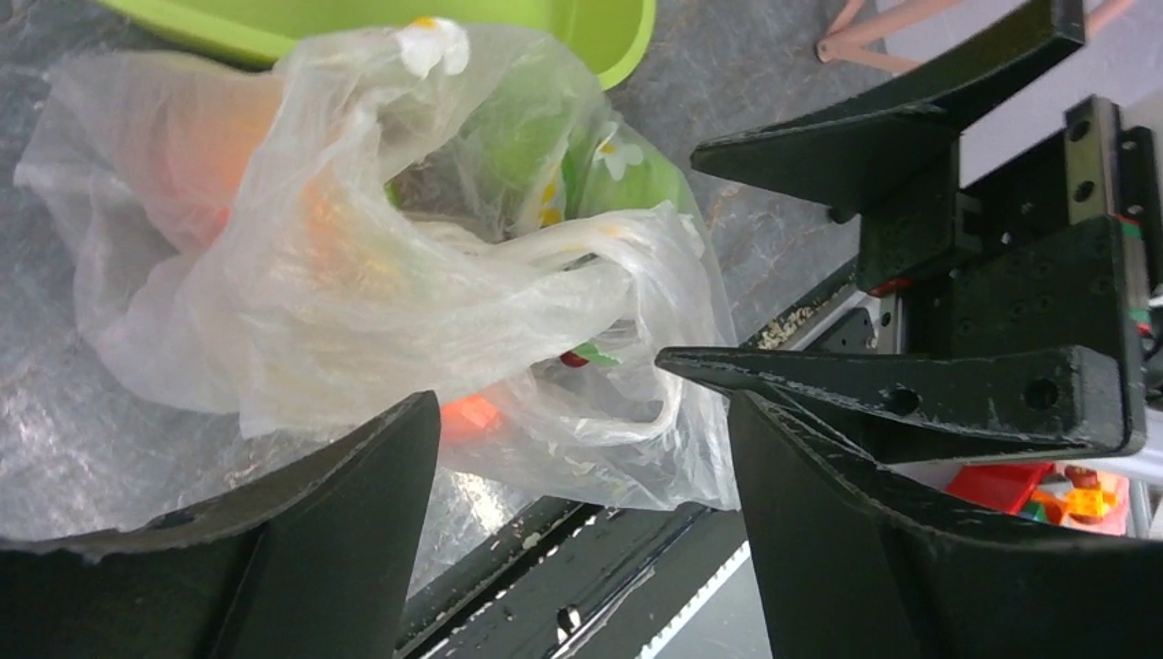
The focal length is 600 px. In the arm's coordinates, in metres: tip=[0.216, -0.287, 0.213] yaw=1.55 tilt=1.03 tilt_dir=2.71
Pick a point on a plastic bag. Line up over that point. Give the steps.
Plastic bag: pixel (353, 234)
Going straight down, the gripper lands at: (377, 373)
Gap right in the image: about -0.047 m
Gap up in the image: about 0.044 m
Image right, in the arm's axes = (cos(yaw), sin(yaw)) = (cos(1.55), sin(1.55)) = (0.021, 1.000)
Image up, in the arm's axes = (-sin(yaw), cos(yaw)) = (-1.000, 0.021)
Move = gap right * image right + gap up * image up = -0.047 * (0.021, 1.000) + 0.044 * (-1.000, 0.021) = (-0.045, -0.046) m
New position = tip + move = (0.216, -0.287) + (-0.045, -0.046) = (0.171, -0.333) m
Length of the move = sqrt((-0.045)^2 + (-0.046)^2) = 0.064 m
Lined up to begin with (within 0.02 m)? 0.064 >= 0.02, so no
